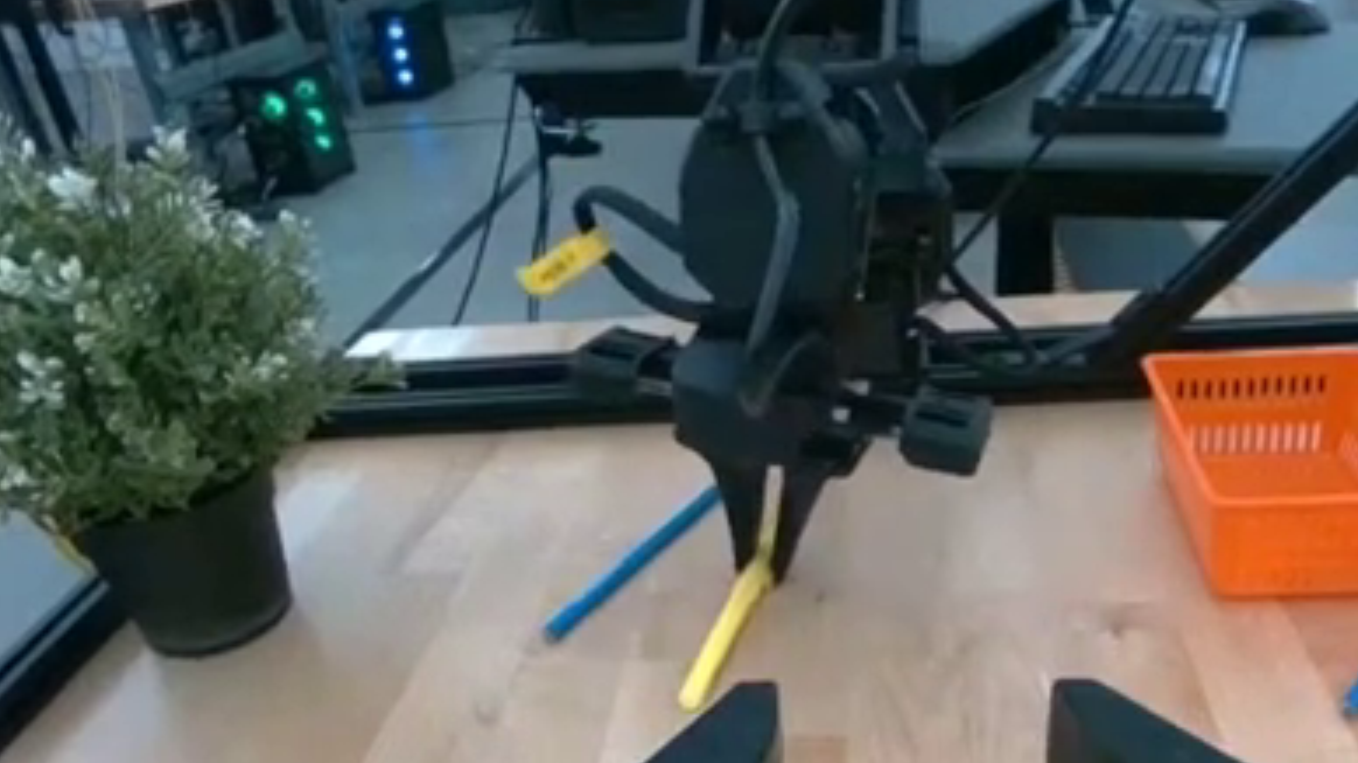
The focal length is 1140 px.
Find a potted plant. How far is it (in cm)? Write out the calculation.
Location: (92, 341)
Edges: (12, 516), (198, 171)
Apparent span = sqrt((198 - 12)**2 + (516 - 171)**2) = 392 px
Physical span ~ 14.7 cm
Depth = focal length * physical span / apparent span = 1140 * 14.7 / 392 = 42.8 cm
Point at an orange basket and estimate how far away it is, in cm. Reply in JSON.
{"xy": [1289, 428], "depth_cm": 59.1}
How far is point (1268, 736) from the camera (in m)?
0.419
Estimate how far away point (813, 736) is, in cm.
43.7
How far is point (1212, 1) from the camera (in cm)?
128.3
